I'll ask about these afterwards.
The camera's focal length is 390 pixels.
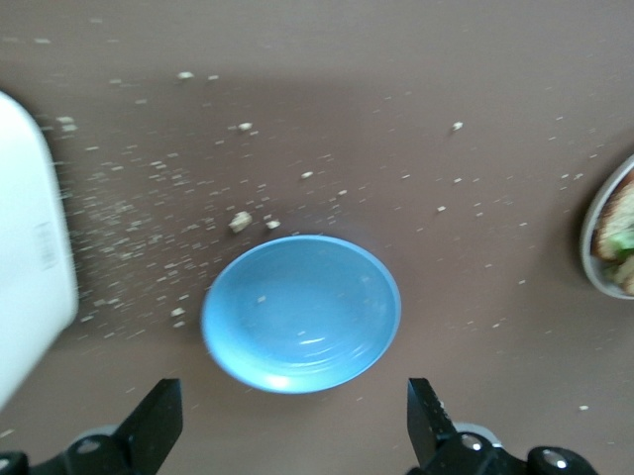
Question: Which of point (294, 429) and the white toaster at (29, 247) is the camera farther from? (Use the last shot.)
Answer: Point (294, 429), I'd say.

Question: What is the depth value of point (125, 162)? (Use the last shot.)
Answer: It's roughly 0.318 m from the lens.

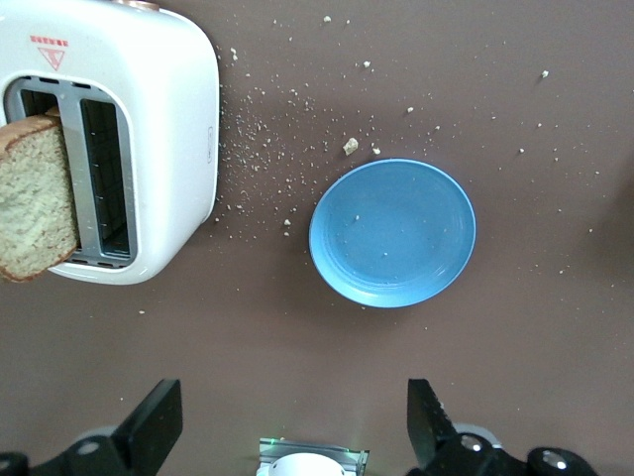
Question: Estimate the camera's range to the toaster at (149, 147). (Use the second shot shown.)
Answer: Around 0.284 m.

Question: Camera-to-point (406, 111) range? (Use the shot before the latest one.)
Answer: That's 0.329 m.

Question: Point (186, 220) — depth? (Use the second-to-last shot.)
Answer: That's 0.349 m.

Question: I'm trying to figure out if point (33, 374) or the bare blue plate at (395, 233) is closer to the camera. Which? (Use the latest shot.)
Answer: Pretty sure it's the bare blue plate at (395, 233).

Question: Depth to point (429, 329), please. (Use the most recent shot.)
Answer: It's 0.550 m away.

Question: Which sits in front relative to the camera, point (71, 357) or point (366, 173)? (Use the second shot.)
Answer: Point (366, 173) sits closer.

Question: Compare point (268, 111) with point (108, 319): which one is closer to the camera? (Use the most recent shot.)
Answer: Point (268, 111) sits closer.

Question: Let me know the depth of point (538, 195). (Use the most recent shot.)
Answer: Around 0.454 m.

